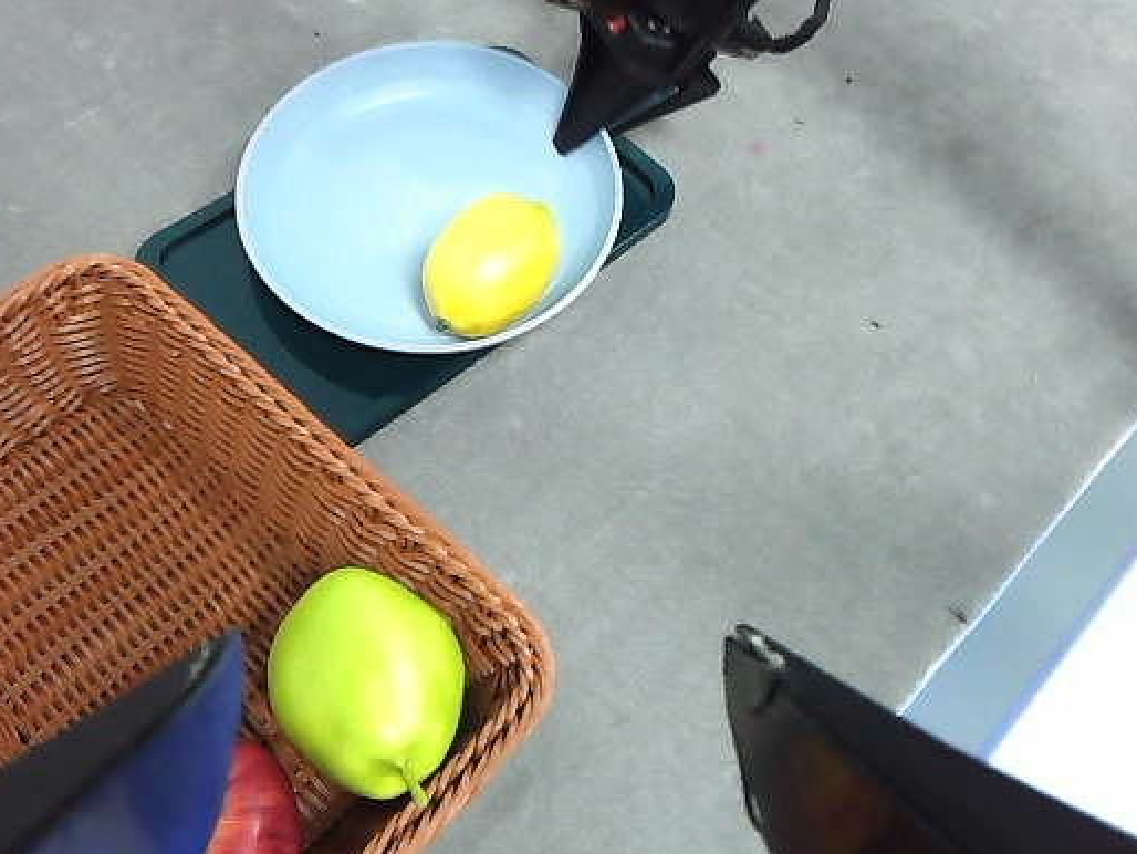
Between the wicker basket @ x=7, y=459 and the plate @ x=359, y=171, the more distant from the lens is the plate.
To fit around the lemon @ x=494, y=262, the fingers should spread 7.7 centimeters.
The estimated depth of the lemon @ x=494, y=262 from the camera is 47.6 centimeters.
